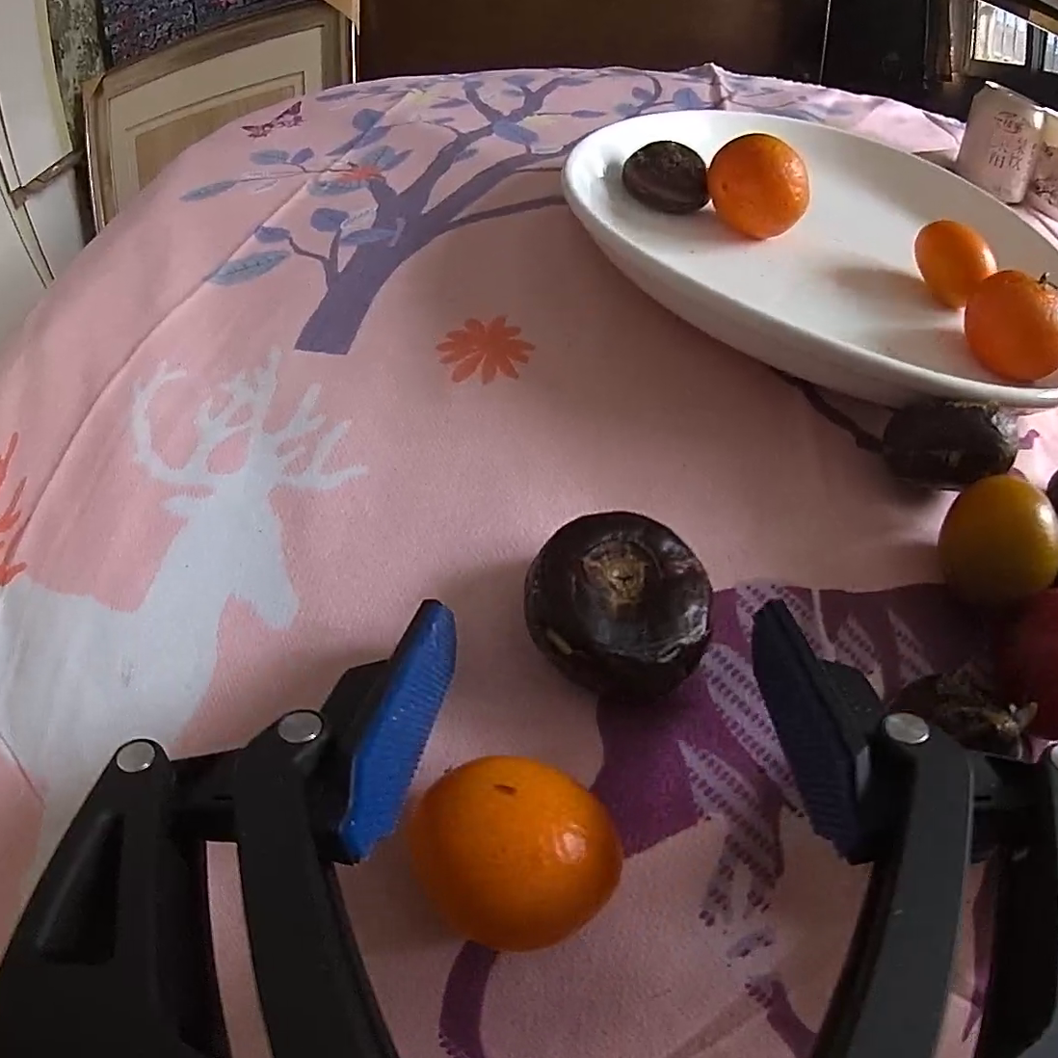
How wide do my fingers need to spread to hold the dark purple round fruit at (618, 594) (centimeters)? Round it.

It's about 4 cm across.

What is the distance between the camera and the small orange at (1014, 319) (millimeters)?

171 mm or so.

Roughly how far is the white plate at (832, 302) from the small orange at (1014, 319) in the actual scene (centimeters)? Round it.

About 7 cm apart.

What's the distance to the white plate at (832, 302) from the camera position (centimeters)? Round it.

About 22 cm.

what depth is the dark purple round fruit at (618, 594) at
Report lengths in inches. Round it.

Its depth is about 5 in.

